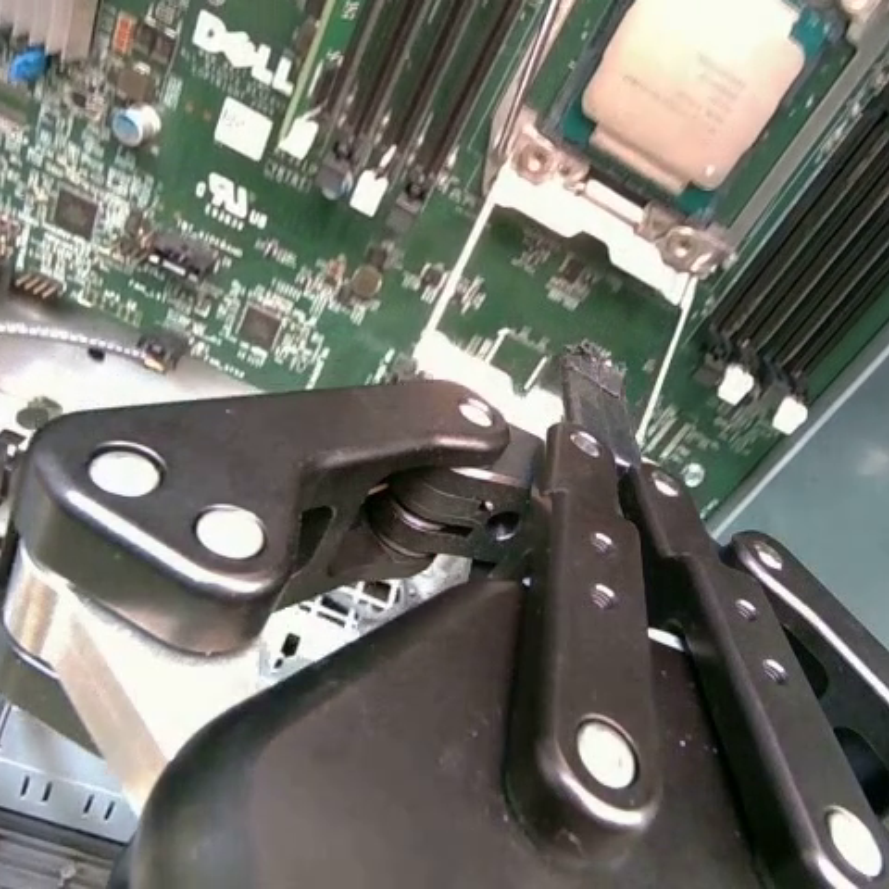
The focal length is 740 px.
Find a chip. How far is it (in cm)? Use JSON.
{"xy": [75, 213], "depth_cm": 20.7}
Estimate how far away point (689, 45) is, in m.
0.172
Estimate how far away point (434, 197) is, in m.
0.202
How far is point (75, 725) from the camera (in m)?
0.078
